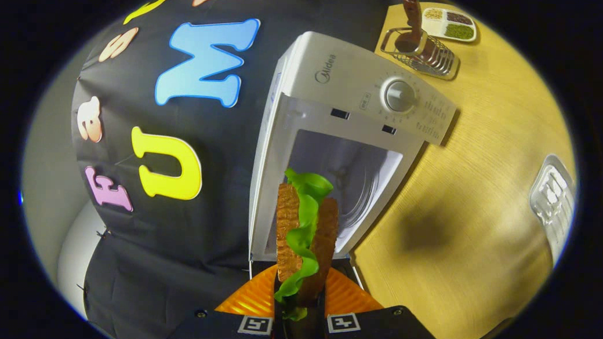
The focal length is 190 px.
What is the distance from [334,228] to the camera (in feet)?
0.336

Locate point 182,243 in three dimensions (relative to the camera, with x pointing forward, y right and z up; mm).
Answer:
(736, -607, -408)

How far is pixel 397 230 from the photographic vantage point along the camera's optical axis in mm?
296

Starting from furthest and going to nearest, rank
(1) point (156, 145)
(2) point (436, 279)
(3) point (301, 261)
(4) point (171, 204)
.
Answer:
(4) point (171, 204) → (1) point (156, 145) → (2) point (436, 279) → (3) point (301, 261)

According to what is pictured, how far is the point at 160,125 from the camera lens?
0.463 meters

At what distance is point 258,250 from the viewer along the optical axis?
0.302 meters

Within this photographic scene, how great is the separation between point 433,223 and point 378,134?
17.7cm

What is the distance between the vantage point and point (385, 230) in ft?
1.066

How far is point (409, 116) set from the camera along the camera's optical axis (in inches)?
7.17

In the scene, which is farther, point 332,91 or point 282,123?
point 282,123

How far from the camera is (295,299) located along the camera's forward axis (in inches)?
3.30

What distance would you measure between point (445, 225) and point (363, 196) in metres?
0.170

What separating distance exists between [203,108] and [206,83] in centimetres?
8.7

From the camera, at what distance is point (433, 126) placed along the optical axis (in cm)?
19.4

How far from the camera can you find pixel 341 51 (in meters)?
0.134

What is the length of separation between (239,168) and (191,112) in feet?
0.857

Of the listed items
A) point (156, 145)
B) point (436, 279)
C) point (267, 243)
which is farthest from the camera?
point (156, 145)

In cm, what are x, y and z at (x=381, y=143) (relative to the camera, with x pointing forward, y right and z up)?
(23.8, 11.0, 4.3)

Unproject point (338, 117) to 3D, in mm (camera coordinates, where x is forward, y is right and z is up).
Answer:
(205, 42, 69)

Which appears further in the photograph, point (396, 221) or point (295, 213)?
point (396, 221)

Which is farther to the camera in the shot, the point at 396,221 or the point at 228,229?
the point at 228,229

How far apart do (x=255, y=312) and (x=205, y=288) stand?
1.069 meters

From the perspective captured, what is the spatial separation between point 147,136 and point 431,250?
81.3 centimetres
